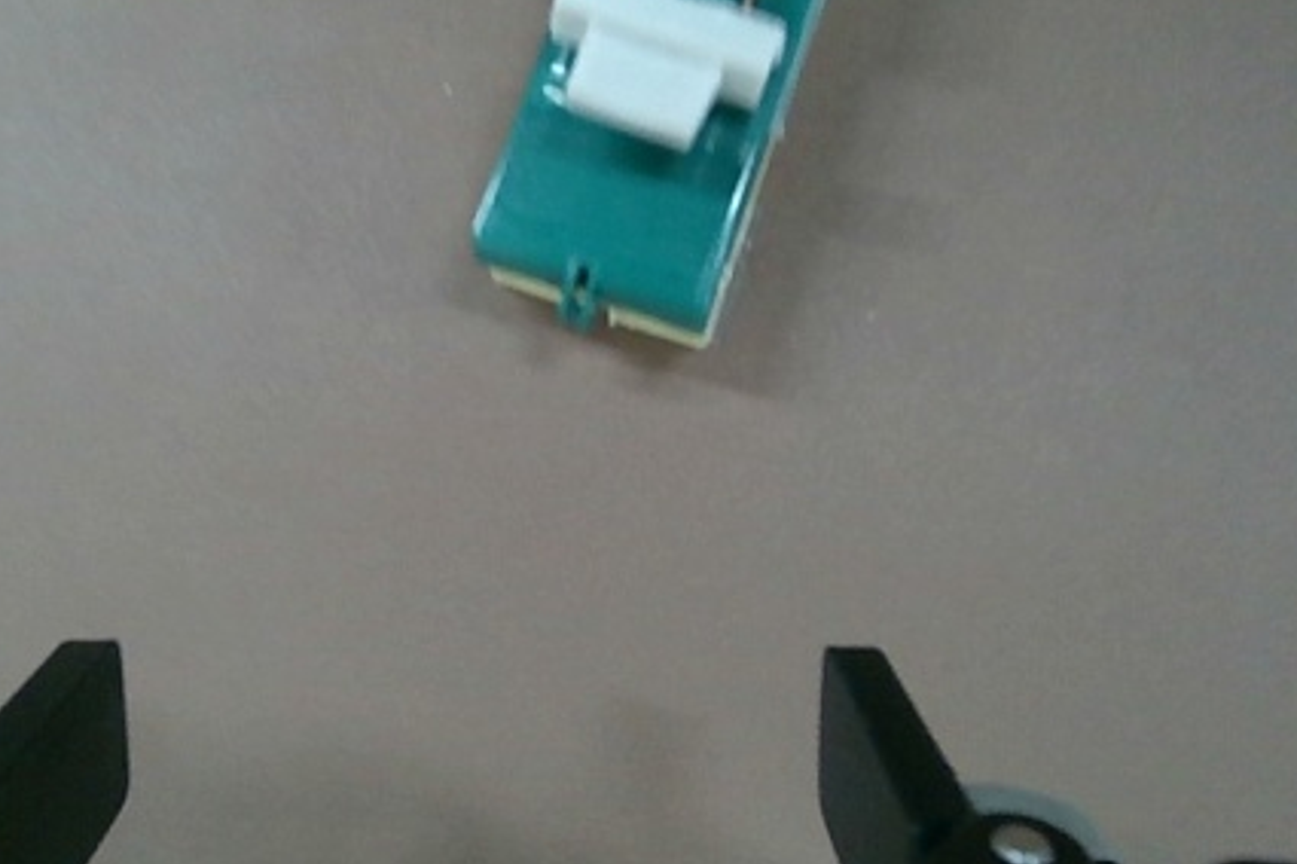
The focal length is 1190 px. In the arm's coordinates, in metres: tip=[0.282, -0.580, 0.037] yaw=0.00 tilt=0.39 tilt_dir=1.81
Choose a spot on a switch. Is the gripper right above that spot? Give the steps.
Switch: at (691, 41)
Spot straight below the gripper: (520, 691)
Error right in the image ≈ 0.036 m
Error up in the image ≈ 0.103 m
Image right, in the arm's axes = (cos(yaw), sin(yaw)) = (cos(0.00), sin(0.00)) = (1.000, 0.000)
Image up, in the arm's axes = (-sin(yaw), cos(yaw)) = (0.000, 1.000)
Move = error right × image right + error up × image up = 0.036 × (1.000, 0.000) + 0.103 × (0.000, 1.000) = (0.036, 0.103) m
New position = tip + move = (0.282, -0.580) + (0.036, 0.103) = (0.318, -0.477) m
Distance to move = √(0.036² + 0.103²) = 0.109 m
Lined up (within 0.02 m)? 0.109 ≥ 0.02, so no
